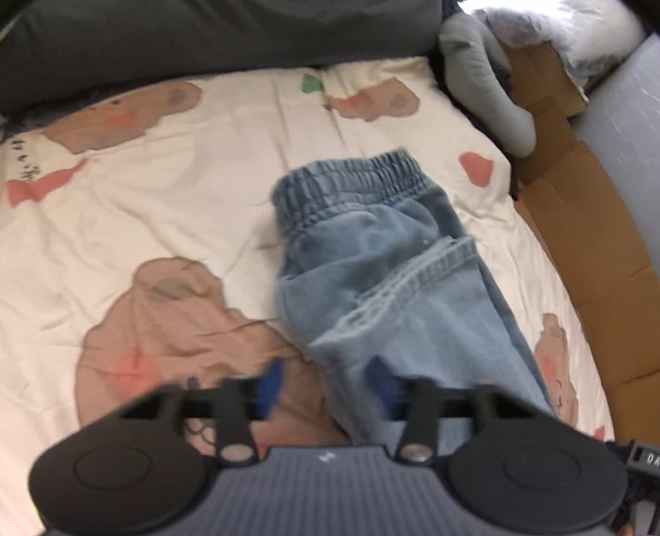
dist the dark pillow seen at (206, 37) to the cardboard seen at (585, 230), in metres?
approx 0.765 m
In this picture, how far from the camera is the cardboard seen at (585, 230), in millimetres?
Its depth is about 479 mm.
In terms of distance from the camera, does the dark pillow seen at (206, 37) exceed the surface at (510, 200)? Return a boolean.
false
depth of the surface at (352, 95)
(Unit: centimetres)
Somewhere near 41.1 cm.
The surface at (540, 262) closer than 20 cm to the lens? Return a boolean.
false
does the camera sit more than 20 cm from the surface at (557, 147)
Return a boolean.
true
